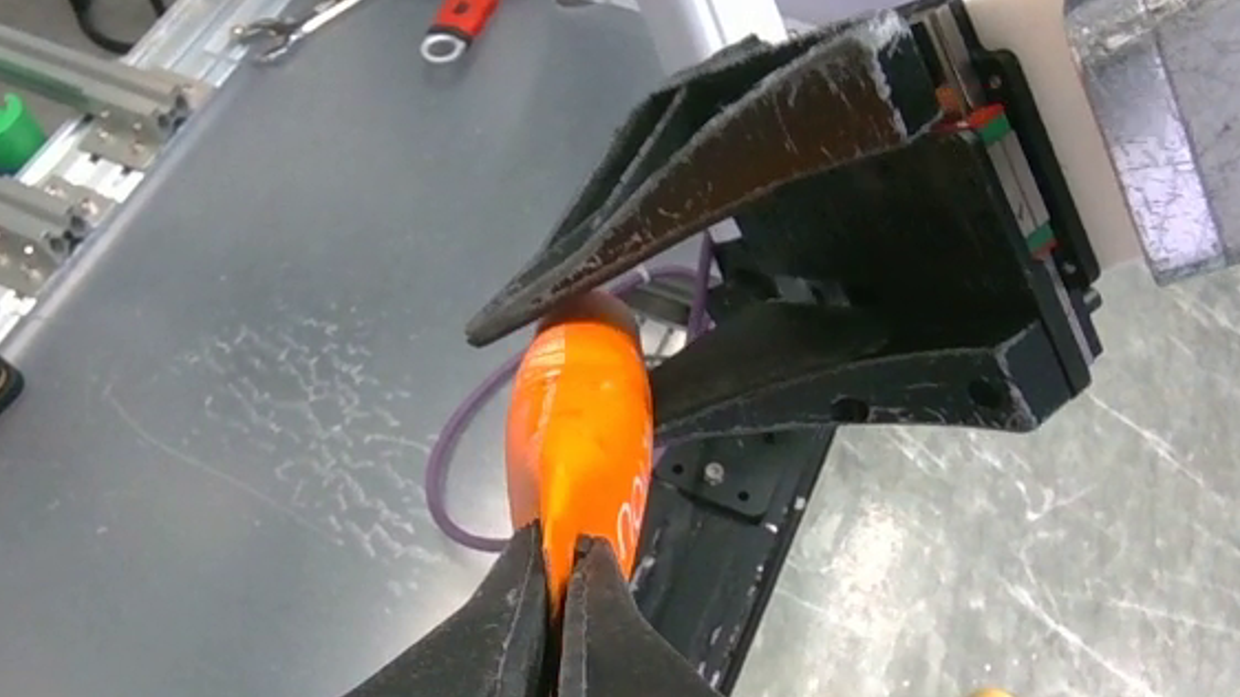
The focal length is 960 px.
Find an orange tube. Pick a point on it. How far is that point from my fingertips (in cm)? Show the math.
Where the fingertips would meet: at (562, 557), depth: about 14.9 cm
Orange tube: at (579, 420), depth: about 18.1 cm
Ahead = object depth - fingertip depth = 18.1 - 14.9 = 3.2 cm
Right of the fingertips: about 0.2 cm
Down from the fingertips: about -2.2 cm
Straight-line distance = sqrt(ahead^2 + right^2 + down^2) = sqrt(3.2^2 + 0.2^2 + (-2.2)^2) = 3.9 cm
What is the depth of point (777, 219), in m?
0.241
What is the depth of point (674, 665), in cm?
9.2
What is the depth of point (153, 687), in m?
0.509
